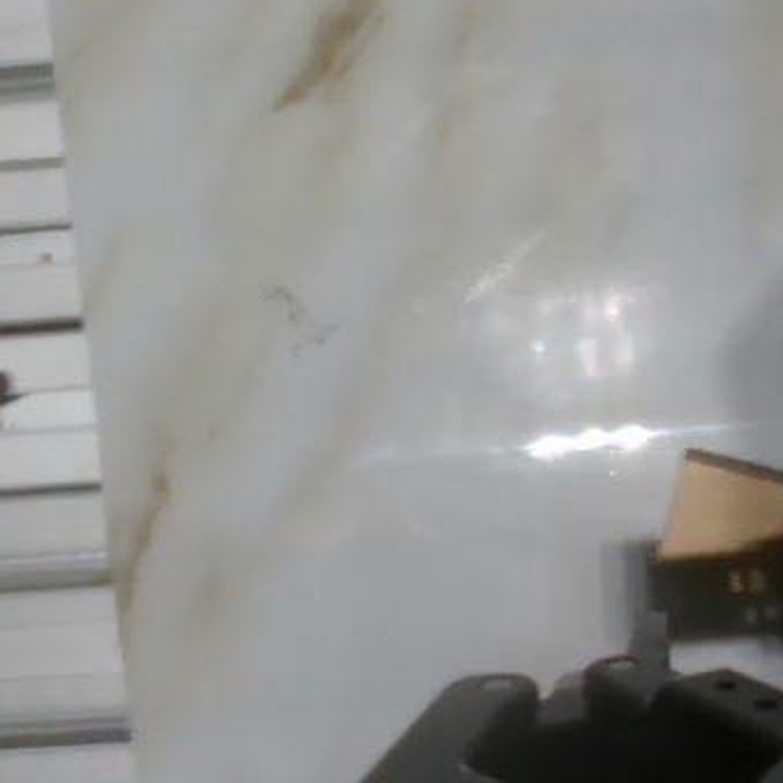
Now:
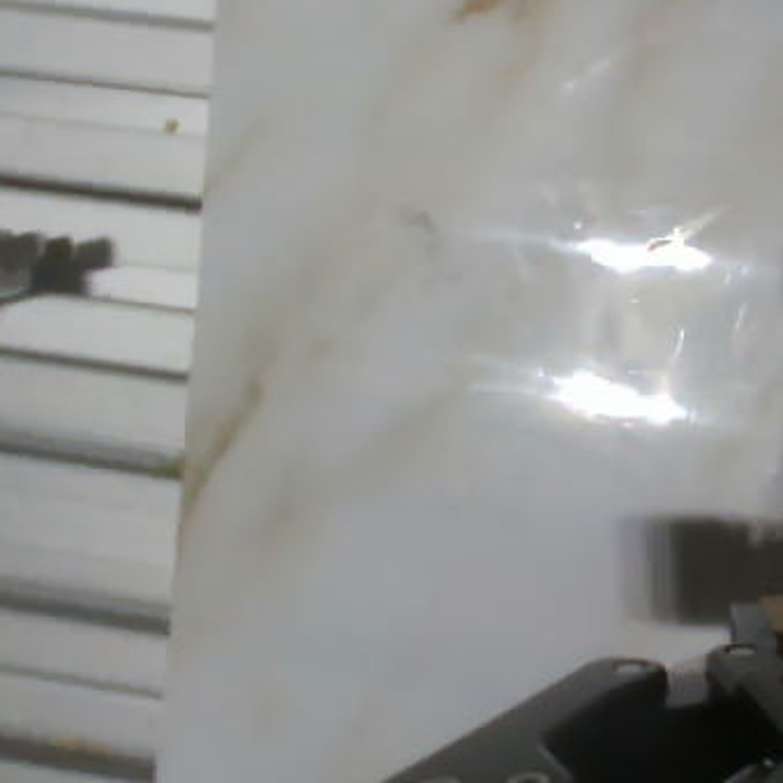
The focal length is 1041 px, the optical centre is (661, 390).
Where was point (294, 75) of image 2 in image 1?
[144, 193]
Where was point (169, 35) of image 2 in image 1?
[27, 183]
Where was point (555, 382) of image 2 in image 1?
[434, 415]
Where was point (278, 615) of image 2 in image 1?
[225, 689]
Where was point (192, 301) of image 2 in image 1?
[91, 416]
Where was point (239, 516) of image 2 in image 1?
[170, 603]
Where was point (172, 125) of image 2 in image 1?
[45, 258]
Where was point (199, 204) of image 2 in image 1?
[80, 322]
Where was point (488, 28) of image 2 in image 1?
[308, 115]
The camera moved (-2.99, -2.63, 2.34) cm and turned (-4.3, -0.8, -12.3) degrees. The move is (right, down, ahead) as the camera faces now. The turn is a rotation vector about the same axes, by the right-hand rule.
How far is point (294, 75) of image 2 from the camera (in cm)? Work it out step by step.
Match in image 1: (144, 193)
Lens distortion: small
Corrected for the turn = (144, 193) rotated by (4.3, 0.8, 12.3) degrees = (214, 6)
Parallax in x = 214 - 294 = -80 px
Pixels from centre = 214 - 661 = -447 px
Depth = (focal length · move right - pixels from centre · move ahead) / parallax = (1041 · (-2.99) - (-447) · 2.34) / (-80) = (-3112.59 - (-1045.98)) / (-80) = -2066.61 / (-80) = 25.8 cm
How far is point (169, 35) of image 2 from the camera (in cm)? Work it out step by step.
Match in image 1: (27, 183)
Lens distortion: small
Corrected for the turn = (27, 183) rotated by (4.3, 0.8, 12.3) degrees = (100, -29)
Parallax in x = 100 - 169 = -69 px
Pixels from centre = 100 - 661 = -561 px
Depth = (focal length · move right - pixels from centre · move ahead) / parallax = (1041 · (-2.99) - (-561) · 2.34) / (-69) = (-3112.59 - (-1312.74)) / (-69) = -1799.85 / (-69) = 26.1 cm
